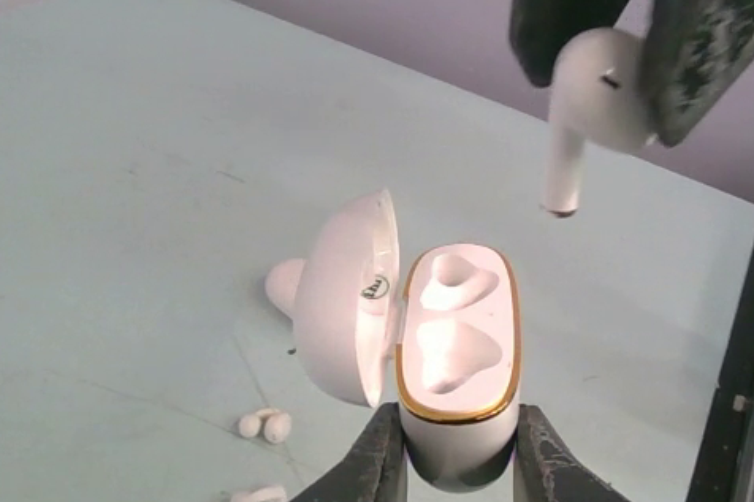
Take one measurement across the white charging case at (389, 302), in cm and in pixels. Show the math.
Actual span ≈ 4.7 cm
Edges: (316, 239), (517, 413)
Span in pixels = sqrt((517 - 316)^2 + (413 - 239)^2) = 266 px
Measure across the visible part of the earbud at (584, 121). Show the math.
Actual span ≈ 1.4 cm
Edges: (548, 119), (649, 126)
Span in pixels = sqrt((649 - 548)^2 + (126 - 119)^2) = 101 px
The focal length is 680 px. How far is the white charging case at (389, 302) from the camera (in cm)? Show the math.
Depth = focal length * actual span / span in pixels = 680 * 4.7 / 266 = 12.0 cm
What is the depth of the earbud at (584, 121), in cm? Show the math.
Depth = focal length * actual span / span in pixels = 680 * 1.4 / 101 = 9.4 cm
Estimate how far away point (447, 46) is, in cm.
69.9
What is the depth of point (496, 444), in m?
0.12
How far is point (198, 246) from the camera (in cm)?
46.6
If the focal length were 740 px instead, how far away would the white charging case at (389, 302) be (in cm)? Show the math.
Depth = focal length * actual span / span in pixels = 740 * 4.7 / 266 = 13.1 cm
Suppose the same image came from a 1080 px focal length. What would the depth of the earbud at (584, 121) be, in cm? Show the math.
Depth = focal length * actual span / span in pixels = 1080 * 1.4 / 101 = 15.0 cm
